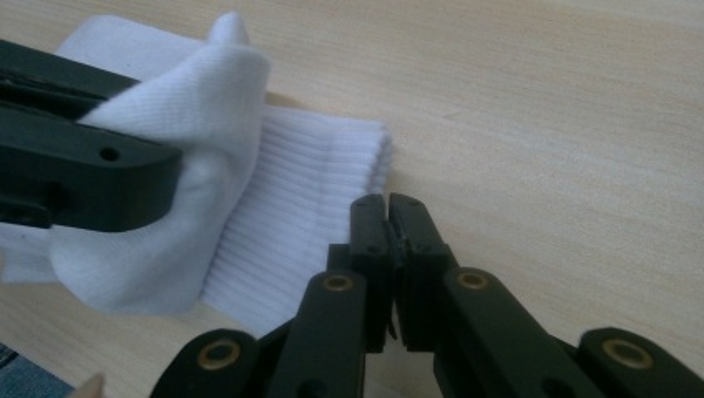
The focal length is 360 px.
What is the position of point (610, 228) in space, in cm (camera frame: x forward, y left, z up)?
(11.1, -8.0, -0.9)

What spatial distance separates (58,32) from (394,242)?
0.19 meters

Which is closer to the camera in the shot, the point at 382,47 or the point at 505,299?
the point at 505,299

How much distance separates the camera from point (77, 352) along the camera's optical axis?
0.14 meters

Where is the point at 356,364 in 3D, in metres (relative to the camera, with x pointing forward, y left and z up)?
(0.048, -0.001, -0.022)

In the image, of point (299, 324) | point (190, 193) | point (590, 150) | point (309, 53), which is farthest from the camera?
point (309, 53)

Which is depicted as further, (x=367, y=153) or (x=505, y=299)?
(x=367, y=153)

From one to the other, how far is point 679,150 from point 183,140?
14.3 cm

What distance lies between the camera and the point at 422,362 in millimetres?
116

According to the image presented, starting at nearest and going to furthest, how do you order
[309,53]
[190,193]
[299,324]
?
[299,324] → [190,193] → [309,53]

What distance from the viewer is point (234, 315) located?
10.9 centimetres

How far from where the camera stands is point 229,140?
0.310 ft

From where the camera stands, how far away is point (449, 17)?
0.13m

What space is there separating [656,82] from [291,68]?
0.12 meters

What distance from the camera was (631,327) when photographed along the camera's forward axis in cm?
10.6

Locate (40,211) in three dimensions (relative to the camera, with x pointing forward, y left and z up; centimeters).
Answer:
(6.4, 5.5, -0.2)

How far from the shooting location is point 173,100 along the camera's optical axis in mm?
78

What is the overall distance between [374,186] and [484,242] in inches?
1.73

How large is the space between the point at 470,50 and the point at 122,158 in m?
0.11

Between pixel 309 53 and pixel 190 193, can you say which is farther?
pixel 309 53

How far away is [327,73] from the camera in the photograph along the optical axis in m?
0.14

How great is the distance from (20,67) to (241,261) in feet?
0.22

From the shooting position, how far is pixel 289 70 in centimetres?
14.0
